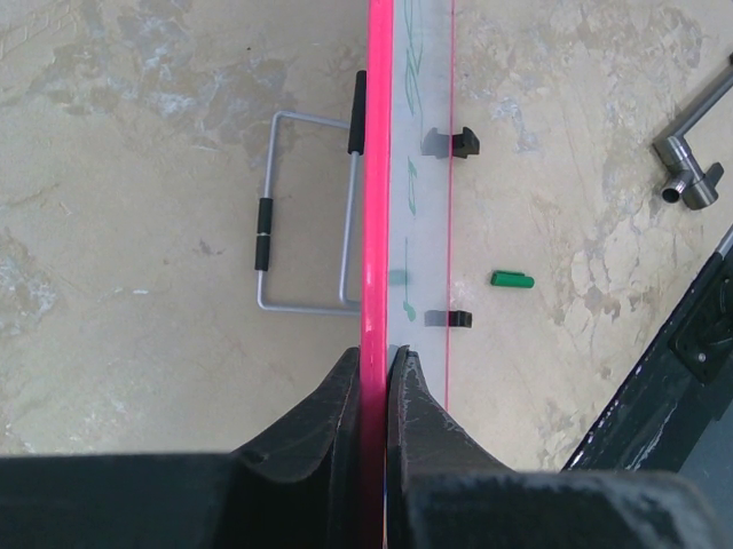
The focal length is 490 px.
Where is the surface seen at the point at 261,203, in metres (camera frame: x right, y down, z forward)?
(-0.078, -0.054, 0.378)

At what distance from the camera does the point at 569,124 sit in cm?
47.2

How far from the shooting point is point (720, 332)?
0.50 m

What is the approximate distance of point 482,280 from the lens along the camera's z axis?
0.44m

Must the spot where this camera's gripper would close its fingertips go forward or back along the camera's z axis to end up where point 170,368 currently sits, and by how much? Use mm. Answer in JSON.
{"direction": "forward", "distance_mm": 213}

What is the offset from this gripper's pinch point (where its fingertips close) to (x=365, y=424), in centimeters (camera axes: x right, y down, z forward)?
(-0.4, 0.7, -4.0)

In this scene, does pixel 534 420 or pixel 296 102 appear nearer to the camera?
pixel 296 102

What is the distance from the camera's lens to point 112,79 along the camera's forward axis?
1.175ft

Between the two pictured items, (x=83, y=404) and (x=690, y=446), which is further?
(x=690, y=446)

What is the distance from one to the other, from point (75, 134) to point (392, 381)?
33.3 cm

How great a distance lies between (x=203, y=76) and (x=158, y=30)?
0.04 meters

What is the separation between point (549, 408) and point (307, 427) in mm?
422

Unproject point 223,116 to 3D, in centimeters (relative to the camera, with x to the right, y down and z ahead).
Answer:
(-10.6, -11.9, 37.8)

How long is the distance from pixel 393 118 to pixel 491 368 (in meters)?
0.36

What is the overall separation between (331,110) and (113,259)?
19.7 centimetres

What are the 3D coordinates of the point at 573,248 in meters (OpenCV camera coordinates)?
(0.203, -0.025, 0.468)

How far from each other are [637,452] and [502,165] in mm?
319

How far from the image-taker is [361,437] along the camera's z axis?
0.10 metres

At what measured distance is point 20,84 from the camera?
342 millimetres

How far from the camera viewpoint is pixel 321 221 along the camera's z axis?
396 mm

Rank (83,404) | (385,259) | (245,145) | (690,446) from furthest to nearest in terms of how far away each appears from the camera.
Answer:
(690,446) → (245,145) → (83,404) → (385,259)

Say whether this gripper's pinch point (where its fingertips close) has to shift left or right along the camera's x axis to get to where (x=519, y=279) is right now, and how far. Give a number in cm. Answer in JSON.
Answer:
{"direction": "right", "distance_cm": 13.5}

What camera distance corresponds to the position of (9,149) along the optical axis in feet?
1.11

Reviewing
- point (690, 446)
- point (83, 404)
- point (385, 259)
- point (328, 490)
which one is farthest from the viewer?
point (690, 446)

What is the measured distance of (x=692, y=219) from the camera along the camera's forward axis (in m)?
0.52

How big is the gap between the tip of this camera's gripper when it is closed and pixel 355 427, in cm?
5.0

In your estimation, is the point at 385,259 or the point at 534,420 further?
the point at 534,420
